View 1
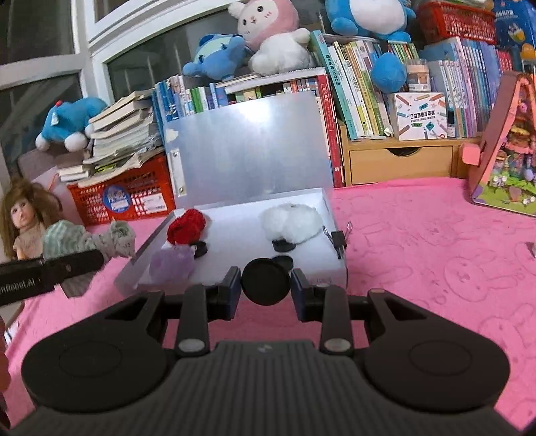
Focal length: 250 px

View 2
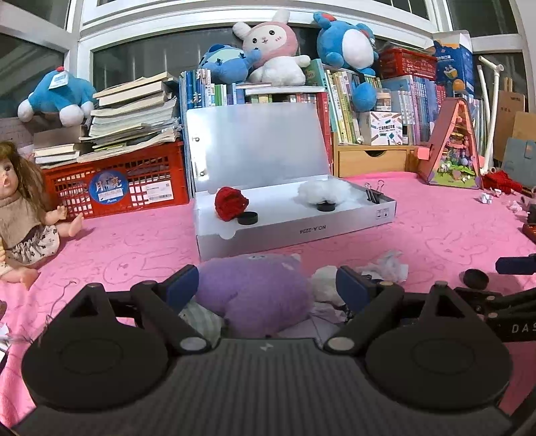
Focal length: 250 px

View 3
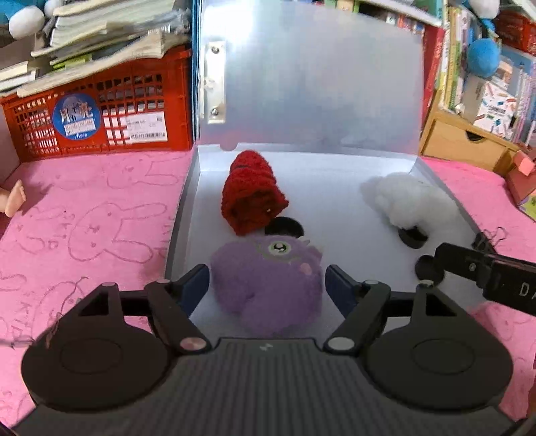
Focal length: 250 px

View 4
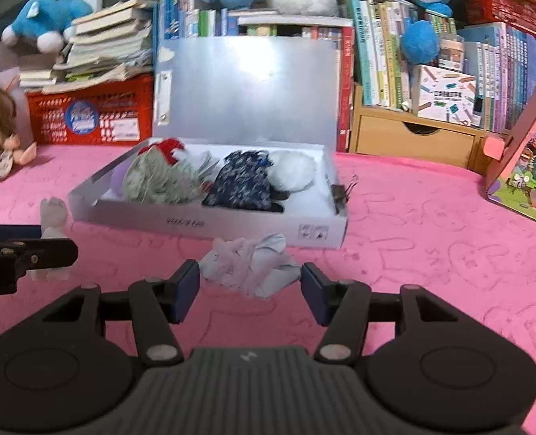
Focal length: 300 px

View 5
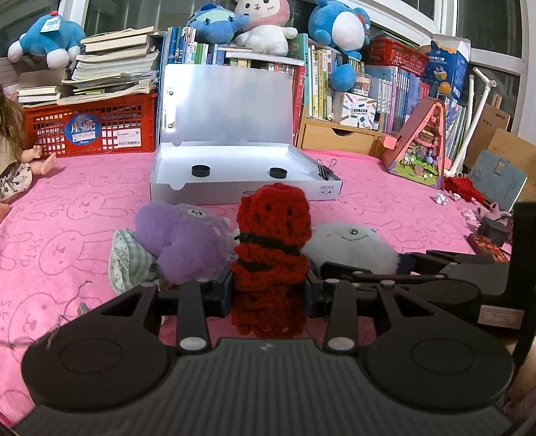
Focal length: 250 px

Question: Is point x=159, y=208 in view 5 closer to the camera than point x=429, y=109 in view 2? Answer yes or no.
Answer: yes

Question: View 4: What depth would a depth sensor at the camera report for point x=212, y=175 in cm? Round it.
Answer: 41 cm

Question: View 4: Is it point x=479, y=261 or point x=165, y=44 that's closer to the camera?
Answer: point x=479, y=261

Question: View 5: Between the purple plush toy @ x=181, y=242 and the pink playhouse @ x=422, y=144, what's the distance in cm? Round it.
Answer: 67 cm

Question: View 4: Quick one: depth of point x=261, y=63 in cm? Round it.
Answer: 46 cm

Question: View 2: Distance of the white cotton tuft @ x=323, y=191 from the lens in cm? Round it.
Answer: 44 cm

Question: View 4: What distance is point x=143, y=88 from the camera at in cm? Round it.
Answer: 47 cm

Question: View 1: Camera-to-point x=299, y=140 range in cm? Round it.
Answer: 46 cm

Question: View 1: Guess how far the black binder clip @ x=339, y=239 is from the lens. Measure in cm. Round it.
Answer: 28 cm

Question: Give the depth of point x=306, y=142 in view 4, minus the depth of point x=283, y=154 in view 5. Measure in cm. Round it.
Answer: -9 cm

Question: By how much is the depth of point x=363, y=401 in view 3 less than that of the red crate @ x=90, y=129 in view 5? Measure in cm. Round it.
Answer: 42 cm

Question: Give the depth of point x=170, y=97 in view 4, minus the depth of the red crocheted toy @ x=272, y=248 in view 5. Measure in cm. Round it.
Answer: 34 cm

